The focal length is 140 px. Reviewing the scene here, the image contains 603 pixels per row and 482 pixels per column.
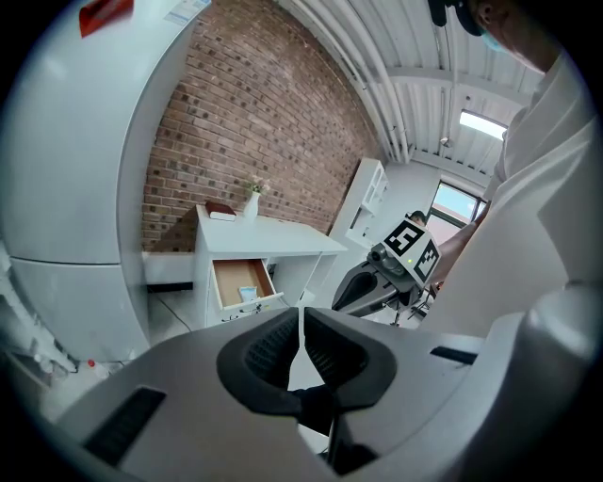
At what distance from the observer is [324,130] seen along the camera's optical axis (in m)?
1.435

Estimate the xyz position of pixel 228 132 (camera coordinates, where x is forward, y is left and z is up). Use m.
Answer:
(0.853, 0.571, 0.821)

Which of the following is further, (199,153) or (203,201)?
(203,201)

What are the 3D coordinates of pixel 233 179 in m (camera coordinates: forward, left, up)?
(1.072, 0.592, 0.512)

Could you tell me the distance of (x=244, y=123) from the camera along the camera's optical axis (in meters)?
0.892

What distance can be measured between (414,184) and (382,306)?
12.965 ft

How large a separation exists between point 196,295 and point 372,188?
2.756 meters

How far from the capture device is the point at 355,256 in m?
2.206

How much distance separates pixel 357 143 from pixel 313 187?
3.861 ft

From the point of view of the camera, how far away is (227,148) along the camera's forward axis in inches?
36.03

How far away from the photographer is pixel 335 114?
140.9 centimetres

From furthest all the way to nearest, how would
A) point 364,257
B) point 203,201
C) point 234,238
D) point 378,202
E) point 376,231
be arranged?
point 376,231, point 378,202, point 364,257, point 203,201, point 234,238

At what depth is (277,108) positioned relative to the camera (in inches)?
38.64

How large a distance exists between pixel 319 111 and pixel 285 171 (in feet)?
2.698

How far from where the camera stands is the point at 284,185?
1.469m

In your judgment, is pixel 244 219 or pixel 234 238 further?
pixel 244 219

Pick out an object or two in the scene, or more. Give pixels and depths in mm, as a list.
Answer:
- open drawer [236, 280]: 797 mm
- bare brick wall [253, 123]: 939 mm
- white desk [253, 248]: 750 mm

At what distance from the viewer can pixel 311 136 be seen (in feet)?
4.470
